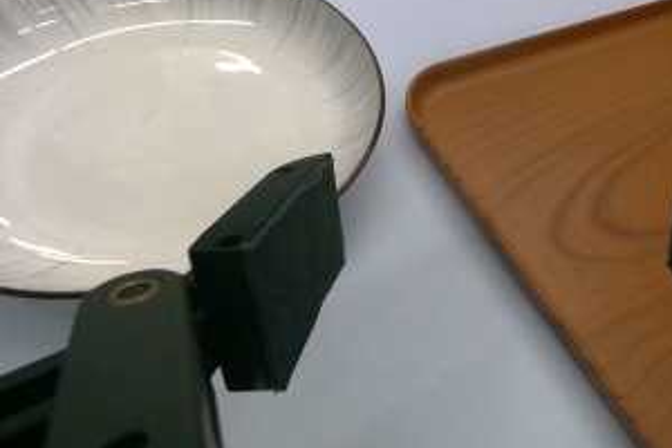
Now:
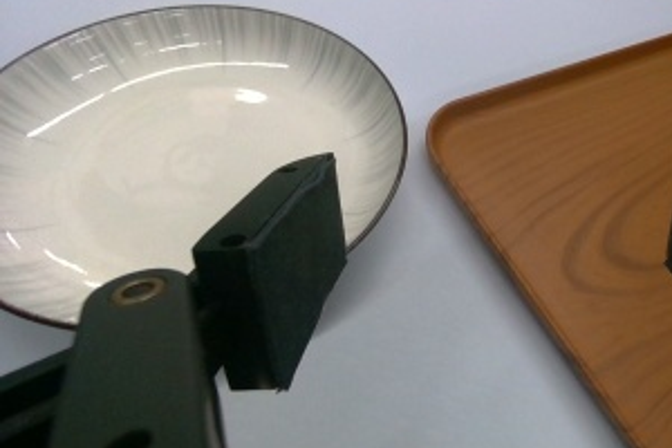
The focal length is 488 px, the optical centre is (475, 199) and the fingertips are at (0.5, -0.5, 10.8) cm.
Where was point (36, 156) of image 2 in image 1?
out of view
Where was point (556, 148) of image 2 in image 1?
[542, 114]
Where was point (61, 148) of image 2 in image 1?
[10, 109]
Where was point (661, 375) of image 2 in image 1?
[652, 343]
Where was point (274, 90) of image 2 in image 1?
[245, 50]
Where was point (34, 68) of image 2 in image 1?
out of view
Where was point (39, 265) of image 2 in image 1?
out of view
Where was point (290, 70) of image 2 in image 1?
[262, 29]
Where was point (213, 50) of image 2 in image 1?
[178, 6]
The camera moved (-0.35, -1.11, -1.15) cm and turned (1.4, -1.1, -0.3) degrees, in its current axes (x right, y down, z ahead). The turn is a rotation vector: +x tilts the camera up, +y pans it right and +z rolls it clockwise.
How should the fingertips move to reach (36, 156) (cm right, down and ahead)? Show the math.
Same point in image 1: out of view, so can't triangulate
Depth ≈ 21.5 cm
Right of the camera ≈ -19.6 cm
Down from the camera ≈ -1.9 cm
From the fingertips = (right, down, depth) - fingertips = (-19.6, -1.9, 21.5) - (0.5, -0.5, 10.8) = (-20.1, -1.4, 10.7) cm
Between the fingers? no
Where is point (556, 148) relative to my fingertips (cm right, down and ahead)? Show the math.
Same point in image 1: (542, 114)
Lens distortion: small
Without the rotation = (542, 114) rotated by (-1.4, 1.1, 0.3) degrees = (552, 126)
Disparity in y = 126 - 148 = -22 px
Pixels from centre = 126 - 199 = -73 px
Depth = (focal length × move down - pixels from centre × move ahead) / disparity = (488 × (-1.11) - (-73) × (-1.15)) / (-22) = (-541.68 - 83.95) / (-22) = -625.63 / (-22) = 28.4 cm
Right of the camera = (x - centre x) × depth / focal length = (556 - 475) × 28.4 / 488 = 4.7 cm
Down from the camera = (y - centre y) × depth / focal length = (148 - 199) × 28.4 / 488 = -3.0 cm
From the fingertips = (right, down, depth) - fingertips = (4.7, -3.0, 28.4) - (0.5, -0.5, 10.8) = (4.2, -2.5, 17.6) cm
Between the fingers? no
